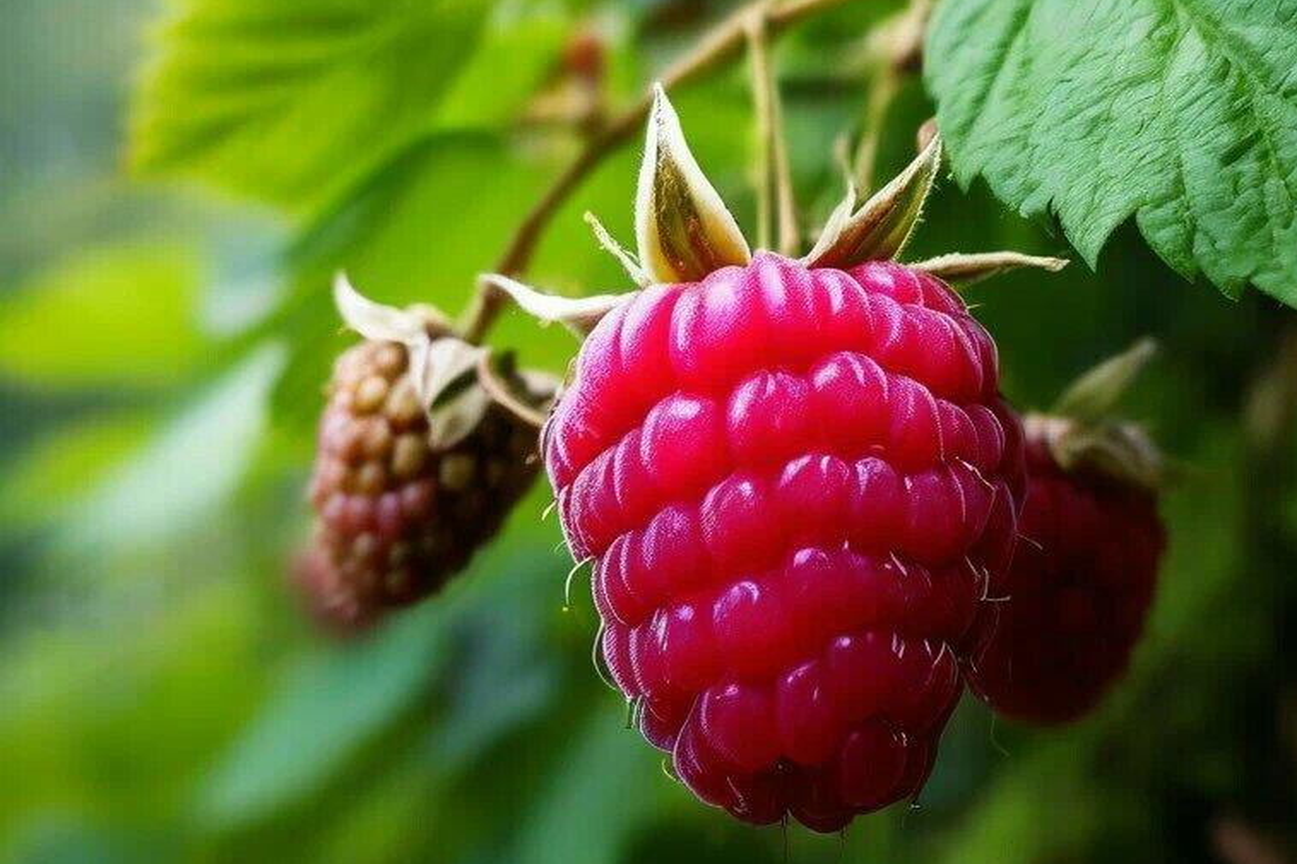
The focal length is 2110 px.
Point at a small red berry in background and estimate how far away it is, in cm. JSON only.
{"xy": [1075, 558], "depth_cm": 10.6}
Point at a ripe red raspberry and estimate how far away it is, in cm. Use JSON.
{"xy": [791, 522], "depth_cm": 8.9}
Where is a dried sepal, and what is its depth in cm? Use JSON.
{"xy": [680, 209], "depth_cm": 9.6}
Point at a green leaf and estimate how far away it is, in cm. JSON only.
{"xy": [1280, 110], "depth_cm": 9.2}
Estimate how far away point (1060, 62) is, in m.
0.098
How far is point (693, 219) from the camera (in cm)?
9.6
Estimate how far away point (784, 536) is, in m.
0.089
